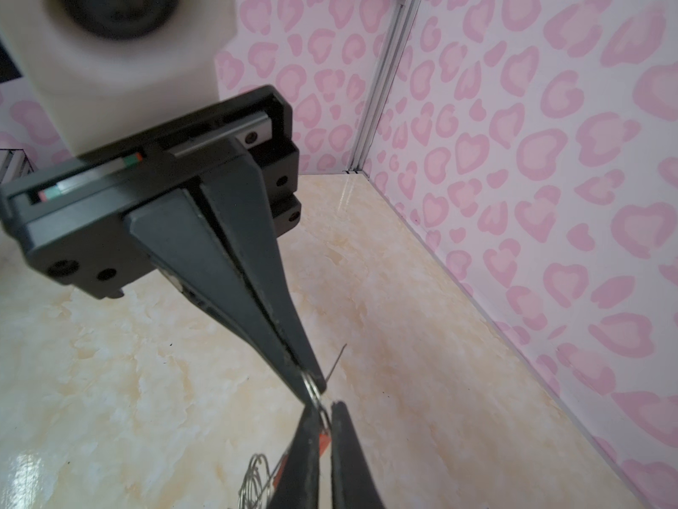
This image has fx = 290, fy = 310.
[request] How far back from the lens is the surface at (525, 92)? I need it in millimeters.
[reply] 475 mm
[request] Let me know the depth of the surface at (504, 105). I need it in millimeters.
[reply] 502 mm
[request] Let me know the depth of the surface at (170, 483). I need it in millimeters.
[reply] 258 mm
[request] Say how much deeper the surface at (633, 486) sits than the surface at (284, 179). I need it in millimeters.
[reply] 267 mm
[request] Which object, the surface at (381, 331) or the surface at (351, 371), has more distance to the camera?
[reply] The surface at (381, 331)
